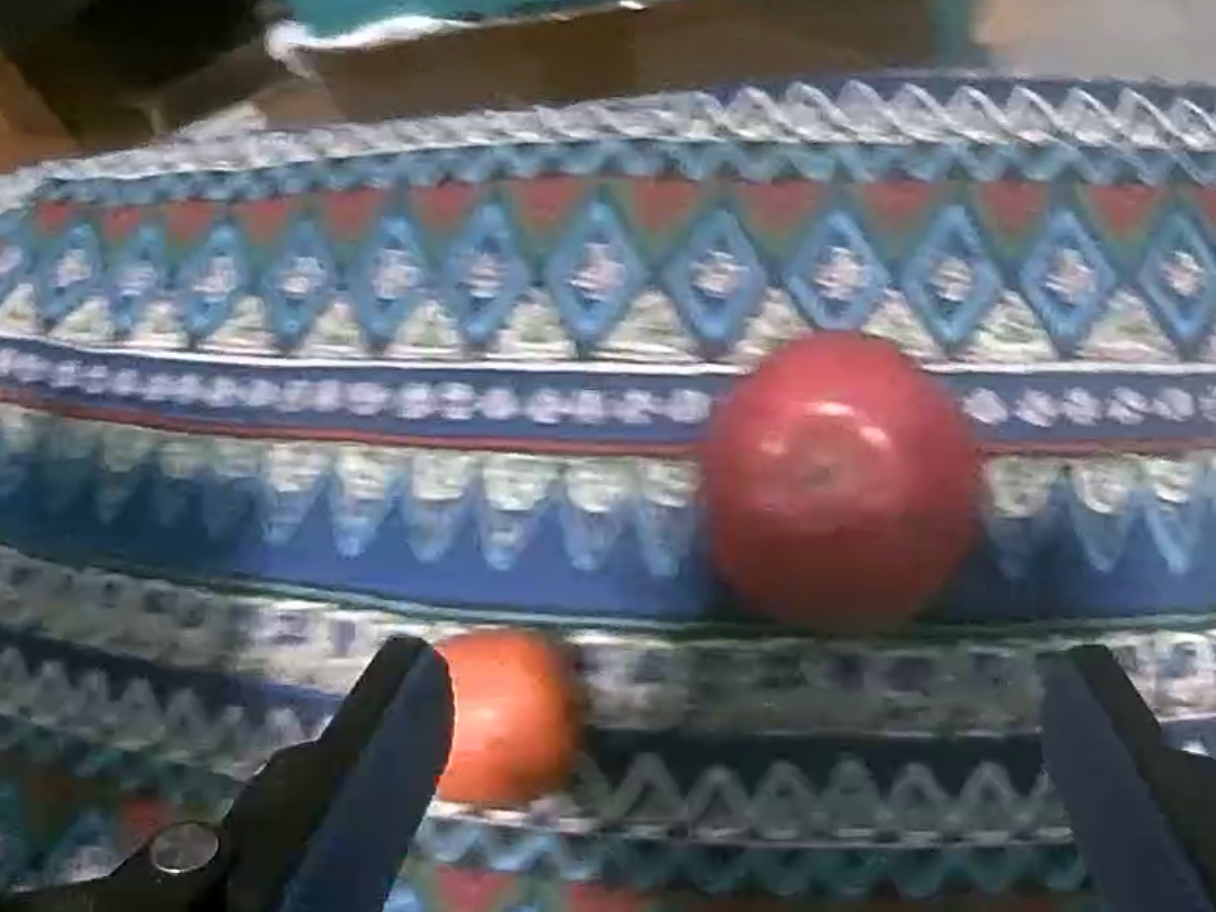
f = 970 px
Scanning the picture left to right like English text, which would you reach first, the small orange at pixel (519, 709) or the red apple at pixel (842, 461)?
the small orange
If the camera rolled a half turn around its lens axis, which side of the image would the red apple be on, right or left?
left
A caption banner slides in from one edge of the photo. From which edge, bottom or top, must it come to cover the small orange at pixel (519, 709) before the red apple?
bottom
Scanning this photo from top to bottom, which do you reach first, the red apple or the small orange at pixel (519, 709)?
the red apple
